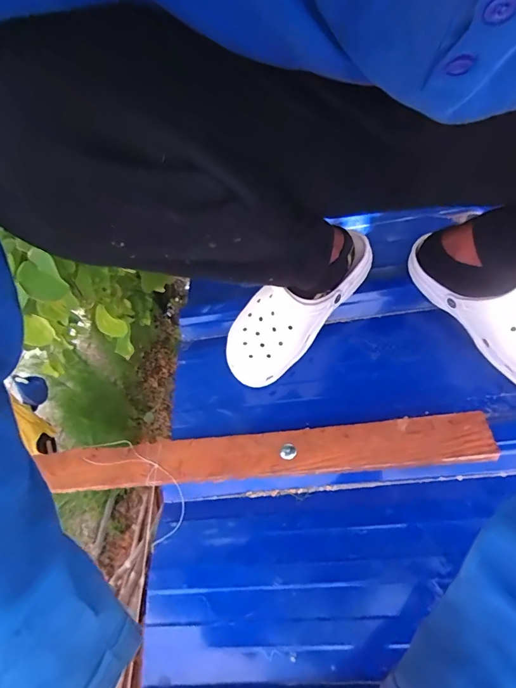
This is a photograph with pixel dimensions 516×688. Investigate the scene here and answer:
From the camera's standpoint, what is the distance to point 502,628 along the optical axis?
0.858 feet

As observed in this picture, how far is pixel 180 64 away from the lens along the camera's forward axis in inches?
9.57

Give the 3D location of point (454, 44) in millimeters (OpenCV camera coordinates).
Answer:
(86, -131, 178)

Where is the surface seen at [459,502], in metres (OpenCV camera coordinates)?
(0.222, 0.174, 0.448)

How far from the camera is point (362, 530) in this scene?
0.445 metres

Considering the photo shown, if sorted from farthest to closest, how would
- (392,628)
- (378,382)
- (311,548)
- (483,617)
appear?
(378,382), (311,548), (392,628), (483,617)

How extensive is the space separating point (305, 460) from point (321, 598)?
5.39 inches

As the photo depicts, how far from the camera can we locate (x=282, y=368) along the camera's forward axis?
0.581m

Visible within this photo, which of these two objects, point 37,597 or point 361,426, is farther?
point 361,426

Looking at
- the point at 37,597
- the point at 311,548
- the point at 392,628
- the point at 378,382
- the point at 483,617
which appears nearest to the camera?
the point at 37,597

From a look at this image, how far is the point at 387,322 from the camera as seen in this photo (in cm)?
63.0

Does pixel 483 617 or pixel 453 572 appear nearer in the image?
pixel 483 617

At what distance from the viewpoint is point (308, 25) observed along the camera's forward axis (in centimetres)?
20.6

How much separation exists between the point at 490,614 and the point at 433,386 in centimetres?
31.6

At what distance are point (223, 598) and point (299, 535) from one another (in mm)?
102

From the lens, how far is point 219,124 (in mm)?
279

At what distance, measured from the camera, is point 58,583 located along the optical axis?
210mm

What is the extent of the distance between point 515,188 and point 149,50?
412 millimetres

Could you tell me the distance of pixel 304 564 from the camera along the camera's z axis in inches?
17.01

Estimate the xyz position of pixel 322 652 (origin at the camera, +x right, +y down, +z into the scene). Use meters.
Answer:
(0.062, 0.296, 0.392)

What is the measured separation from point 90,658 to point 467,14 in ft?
1.127

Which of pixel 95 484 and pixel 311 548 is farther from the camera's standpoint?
pixel 95 484

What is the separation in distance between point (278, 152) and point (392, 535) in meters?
0.396
